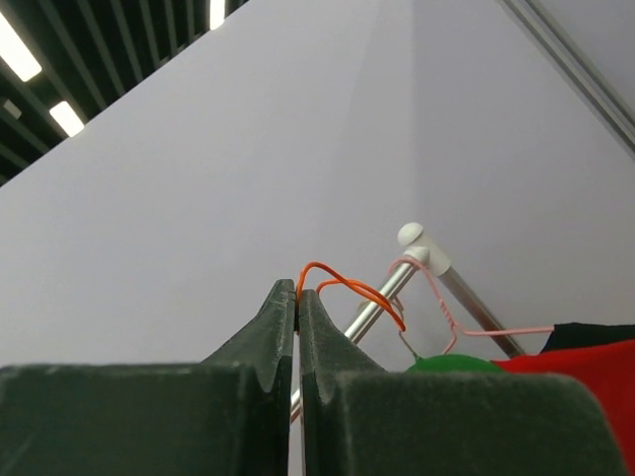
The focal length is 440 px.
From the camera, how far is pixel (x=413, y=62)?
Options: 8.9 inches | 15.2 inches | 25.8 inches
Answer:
25.8 inches
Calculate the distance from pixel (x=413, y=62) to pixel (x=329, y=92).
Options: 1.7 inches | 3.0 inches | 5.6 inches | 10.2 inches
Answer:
5.6 inches
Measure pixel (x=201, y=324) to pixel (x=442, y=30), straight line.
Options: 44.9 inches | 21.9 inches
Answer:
21.9 inches
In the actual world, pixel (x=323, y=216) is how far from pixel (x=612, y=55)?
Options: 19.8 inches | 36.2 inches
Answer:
19.8 inches
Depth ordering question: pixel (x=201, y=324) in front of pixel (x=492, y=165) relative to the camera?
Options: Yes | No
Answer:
Yes
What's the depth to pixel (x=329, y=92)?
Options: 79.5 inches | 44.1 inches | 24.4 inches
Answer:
24.4 inches
